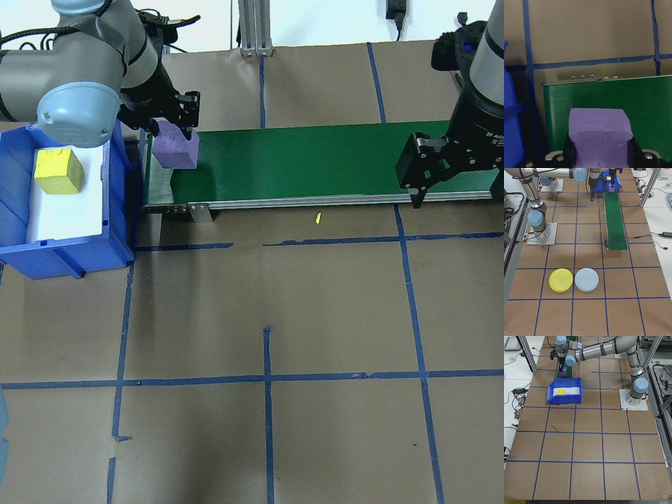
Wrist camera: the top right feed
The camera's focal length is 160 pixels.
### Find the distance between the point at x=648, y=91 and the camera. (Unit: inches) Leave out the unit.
9.5

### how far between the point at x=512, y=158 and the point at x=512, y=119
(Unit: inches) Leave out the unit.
2.2

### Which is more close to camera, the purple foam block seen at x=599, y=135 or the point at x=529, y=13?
purple foam block seen at x=599, y=135

